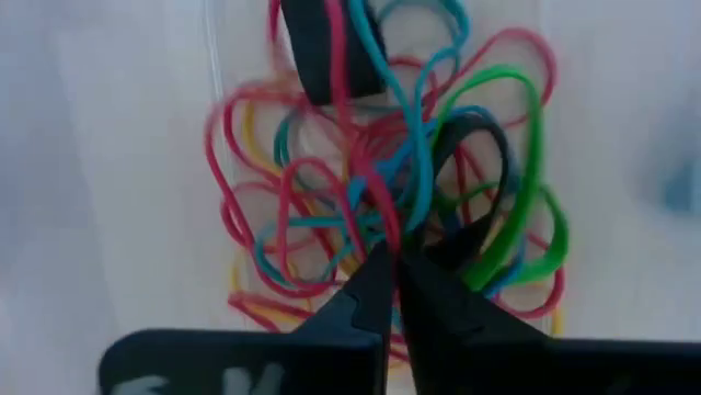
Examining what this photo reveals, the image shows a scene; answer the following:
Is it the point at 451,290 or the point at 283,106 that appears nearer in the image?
the point at 451,290

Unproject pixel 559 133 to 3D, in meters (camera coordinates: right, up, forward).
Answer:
(0.071, 0.024, 0.122)

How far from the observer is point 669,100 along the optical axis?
0.386ft

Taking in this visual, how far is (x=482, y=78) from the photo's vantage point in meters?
0.12

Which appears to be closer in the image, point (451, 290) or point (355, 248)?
point (451, 290)

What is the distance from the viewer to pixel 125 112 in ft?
0.47

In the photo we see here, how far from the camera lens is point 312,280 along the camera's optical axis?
13.5 cm

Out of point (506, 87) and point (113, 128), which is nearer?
point (506, 87)

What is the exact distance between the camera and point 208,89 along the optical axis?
0.447ft

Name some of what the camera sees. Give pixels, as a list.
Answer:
- red band (382, 201)

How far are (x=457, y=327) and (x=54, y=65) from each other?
179 millimetres

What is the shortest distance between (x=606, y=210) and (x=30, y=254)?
23.6 centimetres

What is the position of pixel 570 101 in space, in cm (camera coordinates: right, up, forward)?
(7.4, 3.4, 12.1)

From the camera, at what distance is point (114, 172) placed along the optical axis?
0.478ft

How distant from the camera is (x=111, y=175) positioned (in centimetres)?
14.6

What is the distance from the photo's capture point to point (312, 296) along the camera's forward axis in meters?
0.14

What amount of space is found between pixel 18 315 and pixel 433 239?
0.620 ft

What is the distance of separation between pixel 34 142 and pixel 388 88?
0.492 feet
